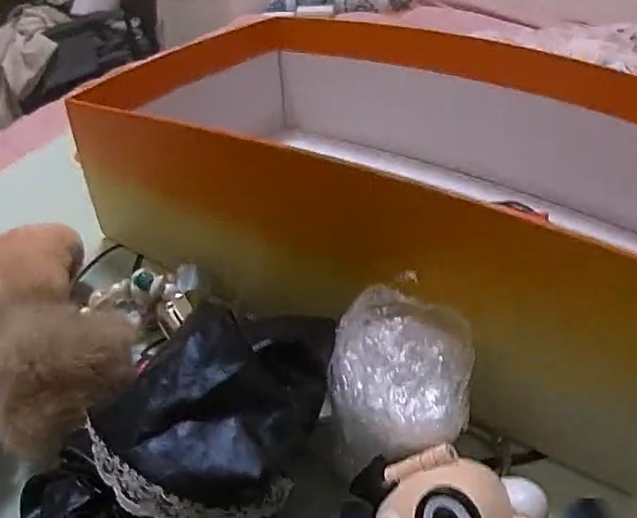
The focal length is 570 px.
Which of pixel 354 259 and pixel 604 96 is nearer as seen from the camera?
pixel 354 259

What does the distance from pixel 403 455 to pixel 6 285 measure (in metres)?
0.139

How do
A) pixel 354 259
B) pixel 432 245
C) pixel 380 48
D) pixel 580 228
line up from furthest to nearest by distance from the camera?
pixel 380 48 → pixel 580 228 → pixel 354 259 → pixel 432 245

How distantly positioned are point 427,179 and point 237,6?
149.0 cm

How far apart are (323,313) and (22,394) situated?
0.091 meters

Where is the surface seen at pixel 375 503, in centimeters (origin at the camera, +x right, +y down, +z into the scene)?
(1.0, 5.0, 11.0)

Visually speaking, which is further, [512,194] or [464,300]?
[512,194]

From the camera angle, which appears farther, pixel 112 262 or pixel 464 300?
pixel 112 262

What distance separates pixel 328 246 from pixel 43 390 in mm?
88

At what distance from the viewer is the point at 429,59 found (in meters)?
0.256

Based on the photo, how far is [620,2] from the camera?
3.891ft

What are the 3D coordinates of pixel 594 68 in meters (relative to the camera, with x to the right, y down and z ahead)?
(0.108, -0.084, 0.208)

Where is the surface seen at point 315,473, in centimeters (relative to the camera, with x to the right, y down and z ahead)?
(-0.2, 5.6, 14.4)

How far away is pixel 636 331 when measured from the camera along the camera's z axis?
0.329ft

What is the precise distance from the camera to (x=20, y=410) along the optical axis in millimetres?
139

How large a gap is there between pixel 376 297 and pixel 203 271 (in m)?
0.087

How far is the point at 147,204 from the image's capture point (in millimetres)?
212

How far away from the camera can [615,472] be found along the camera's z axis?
123 millimetres

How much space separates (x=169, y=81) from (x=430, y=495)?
22.8 cm

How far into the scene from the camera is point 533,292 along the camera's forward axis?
0.374ft

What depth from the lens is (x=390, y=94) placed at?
0.275m

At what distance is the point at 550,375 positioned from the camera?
0.401 feet

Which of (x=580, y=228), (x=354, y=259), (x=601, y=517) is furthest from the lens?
(x=580, y=228)
